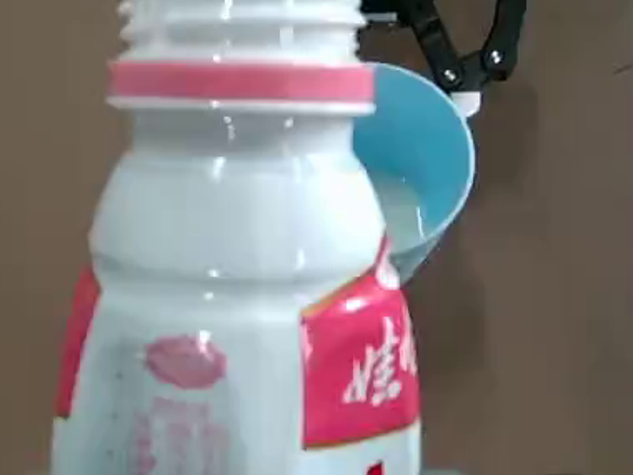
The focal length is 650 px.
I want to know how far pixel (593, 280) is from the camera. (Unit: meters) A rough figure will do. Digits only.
0.28
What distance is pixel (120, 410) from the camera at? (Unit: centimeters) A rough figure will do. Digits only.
9
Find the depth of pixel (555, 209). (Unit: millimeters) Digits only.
298
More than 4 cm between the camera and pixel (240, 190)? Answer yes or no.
Yes
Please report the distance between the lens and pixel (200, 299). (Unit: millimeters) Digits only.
84
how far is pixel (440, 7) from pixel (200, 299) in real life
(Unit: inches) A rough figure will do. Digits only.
12
